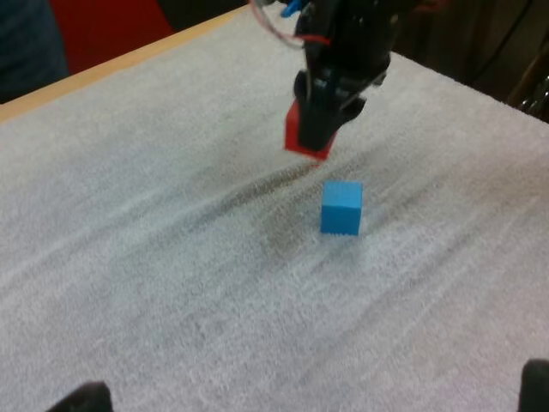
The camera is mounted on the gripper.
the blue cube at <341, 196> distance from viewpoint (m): 0.52
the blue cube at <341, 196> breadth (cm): 4
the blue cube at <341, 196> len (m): 0.06
